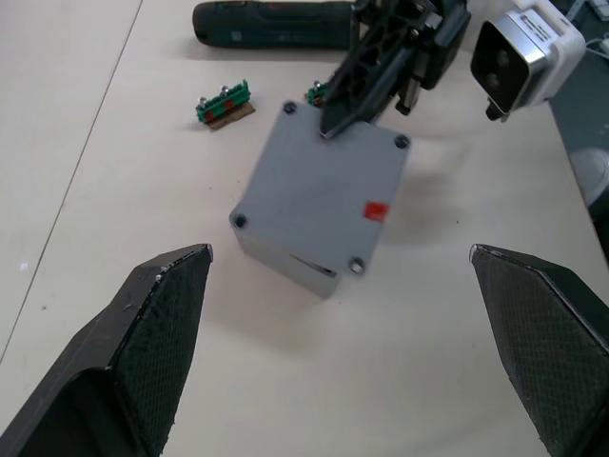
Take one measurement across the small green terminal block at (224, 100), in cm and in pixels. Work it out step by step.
Real span ≈ 4.9 cm
Opposite edges: (197, 115), (248, 88)
Apparent span = √((248 − 197)² + (115 − 88)²) = 58 px
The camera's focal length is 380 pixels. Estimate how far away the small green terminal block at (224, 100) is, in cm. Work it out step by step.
Depth = focal length × real span ÷ apparent span = 380 × 4.9 ÷ 58 = 32.1 cm
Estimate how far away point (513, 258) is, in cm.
8.4
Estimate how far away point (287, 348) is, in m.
0.227
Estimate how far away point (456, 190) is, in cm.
28.3
